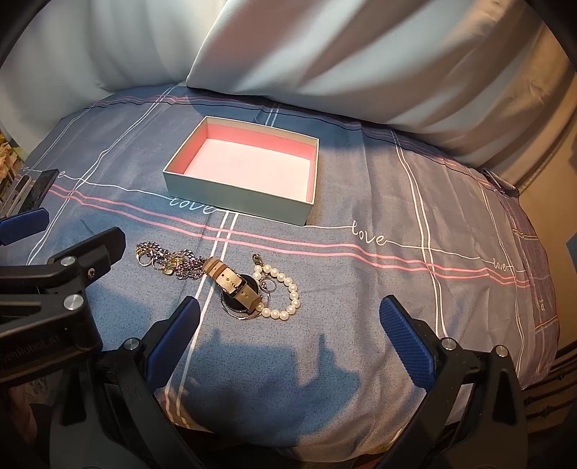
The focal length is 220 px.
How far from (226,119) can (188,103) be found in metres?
0.217

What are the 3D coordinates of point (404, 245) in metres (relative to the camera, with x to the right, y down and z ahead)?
(0.183, 0.019, 0.313)

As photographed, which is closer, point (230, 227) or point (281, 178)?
point (230, 227)

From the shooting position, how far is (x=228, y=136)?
0.363 metres

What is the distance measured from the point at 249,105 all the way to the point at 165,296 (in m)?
0.439

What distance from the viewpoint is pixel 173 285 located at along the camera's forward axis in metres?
0.223

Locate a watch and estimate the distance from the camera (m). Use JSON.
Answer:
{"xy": [234, 288], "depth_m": 0.182}

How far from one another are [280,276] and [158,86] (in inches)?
25.75

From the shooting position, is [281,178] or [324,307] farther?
[281,178]

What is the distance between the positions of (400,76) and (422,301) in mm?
394

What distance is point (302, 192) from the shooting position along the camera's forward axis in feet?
1.116

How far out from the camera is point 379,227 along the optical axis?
325mm

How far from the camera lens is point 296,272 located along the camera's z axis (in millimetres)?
262

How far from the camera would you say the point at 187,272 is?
23.7 centimetres

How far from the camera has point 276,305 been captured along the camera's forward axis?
0.773 feet

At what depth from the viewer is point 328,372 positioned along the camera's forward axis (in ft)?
0.639

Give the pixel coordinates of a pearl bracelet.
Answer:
[286,295]

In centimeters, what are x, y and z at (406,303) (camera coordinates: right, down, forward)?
(15.7, 9.2, 25.1)

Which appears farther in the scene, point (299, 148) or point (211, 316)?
point (299, 148)
